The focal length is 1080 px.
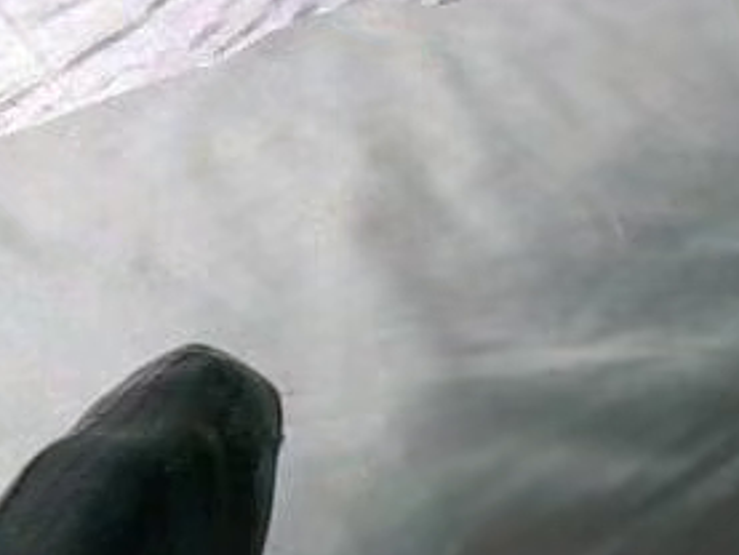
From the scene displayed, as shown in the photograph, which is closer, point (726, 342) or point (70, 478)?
point (70, 478)

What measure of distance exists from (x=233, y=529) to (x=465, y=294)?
7.12 inches

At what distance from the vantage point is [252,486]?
95 mm

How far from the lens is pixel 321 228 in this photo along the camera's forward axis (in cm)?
28.4

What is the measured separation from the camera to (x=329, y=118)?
12.93 inches

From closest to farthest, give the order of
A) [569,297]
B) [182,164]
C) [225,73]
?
1. [569,297]
2. [182,164]
3. [225,73]

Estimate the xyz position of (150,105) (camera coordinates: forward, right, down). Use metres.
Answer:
(0.364, -0.067, -0.053)

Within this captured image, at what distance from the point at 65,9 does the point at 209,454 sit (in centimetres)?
87.8

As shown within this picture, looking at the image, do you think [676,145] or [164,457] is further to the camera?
[676,145]

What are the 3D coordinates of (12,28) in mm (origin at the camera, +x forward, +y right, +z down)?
(873, -257, -181)

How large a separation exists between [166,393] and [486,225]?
20.5 cm

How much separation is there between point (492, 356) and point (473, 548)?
0.049 metres

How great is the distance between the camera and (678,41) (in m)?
0.372

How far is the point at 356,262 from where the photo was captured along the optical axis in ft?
0.896

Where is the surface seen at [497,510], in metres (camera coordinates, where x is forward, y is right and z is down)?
(0.228, 0.027, 0.050)

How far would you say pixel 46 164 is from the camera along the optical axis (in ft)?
1.119

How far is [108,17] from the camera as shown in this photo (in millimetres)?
890

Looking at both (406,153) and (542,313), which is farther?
(406,153)

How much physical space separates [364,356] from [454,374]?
21mm

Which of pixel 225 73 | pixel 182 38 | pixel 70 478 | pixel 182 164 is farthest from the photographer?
pixel 182 38

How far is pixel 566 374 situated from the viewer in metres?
0.254

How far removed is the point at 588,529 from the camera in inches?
9.42
